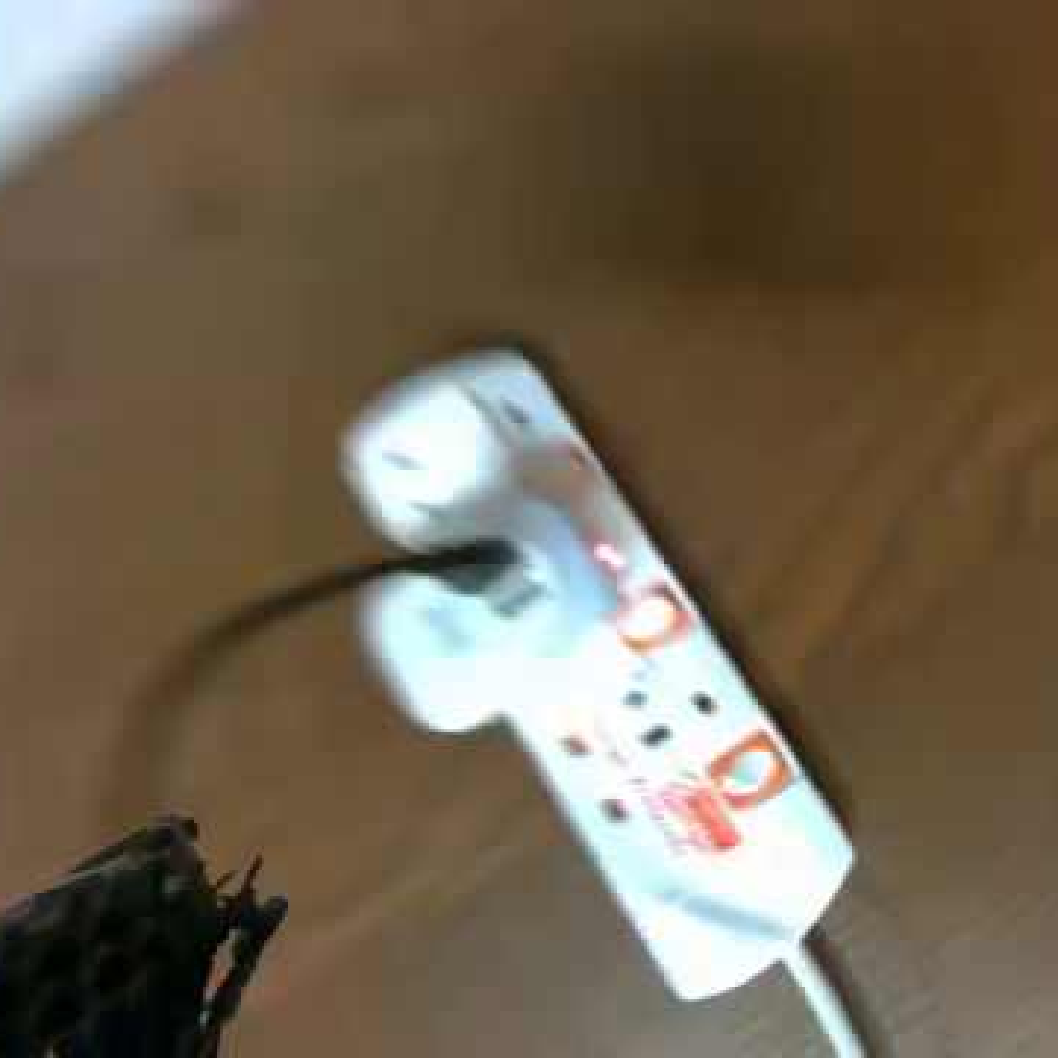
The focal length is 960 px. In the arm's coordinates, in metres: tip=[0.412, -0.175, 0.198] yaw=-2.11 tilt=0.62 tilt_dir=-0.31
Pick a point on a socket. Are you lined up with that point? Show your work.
Socket: at (603, 721)
Where the gripper would land if lowered straight down: (763, 758)
Error right in the image ~ -0.048 m
Error up in the image ~ 0.010 m
Image right, in the arm's axes = (cos(yaw), sin(yaw)) = (cos(-2.11), sin(-2.11)) = (-0.513, -0.858)
Image up, in the arm's axes = (-sin(yaw), cos(yaw)) = (0.858, -0.513)
Move = error right * image right + error up * image up = -0.048 * (-0.513, -0.858) + 0.010 * (0.858, -0.513) = (0.033, 0.036) m
New position = tip + move = (0.412, -0.175) + (0.033, 0.036) = (0.445, -0.139) m
Distance to move = sqrt(0.033**2 + 0.036**2) = 0.049 m
Lined up (within 0.02 m)? 0.049 >= 0.02, so no
